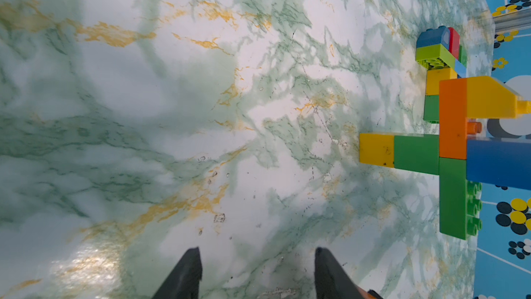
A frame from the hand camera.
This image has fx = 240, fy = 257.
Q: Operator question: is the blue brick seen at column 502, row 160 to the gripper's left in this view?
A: No.
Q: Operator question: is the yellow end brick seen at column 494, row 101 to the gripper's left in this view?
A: No.
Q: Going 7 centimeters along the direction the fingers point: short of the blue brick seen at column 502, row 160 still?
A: Yes.
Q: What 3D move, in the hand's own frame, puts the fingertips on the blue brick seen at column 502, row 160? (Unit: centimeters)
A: Move the gripper 19.1 centimeters right, 2.0 centimeters down and 9.2 centimeters forward.
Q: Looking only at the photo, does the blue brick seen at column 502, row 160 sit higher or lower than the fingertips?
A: The blue brick seen at column 502, row 160 is higher in the photo.
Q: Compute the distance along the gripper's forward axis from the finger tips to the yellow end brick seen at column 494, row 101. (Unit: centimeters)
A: I'd say 11.7 centimeters.
